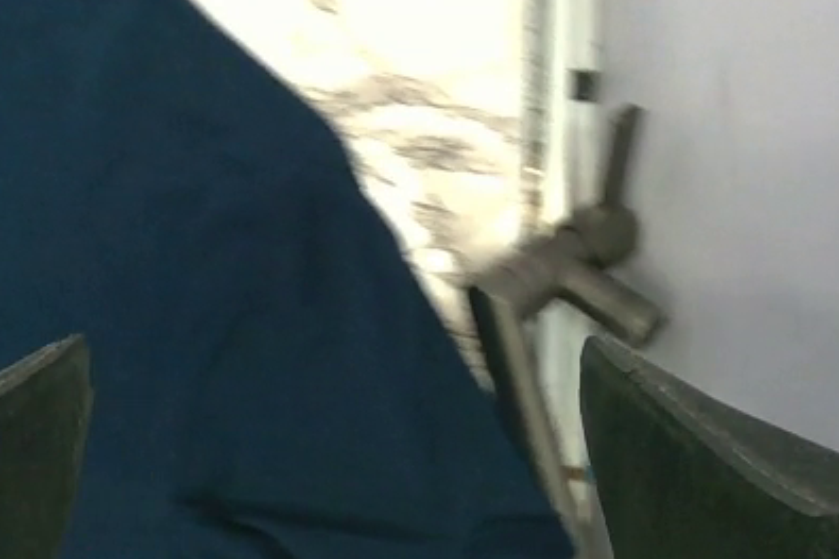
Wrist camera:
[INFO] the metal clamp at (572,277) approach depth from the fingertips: 4.9 inches.
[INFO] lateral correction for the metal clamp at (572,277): Right.
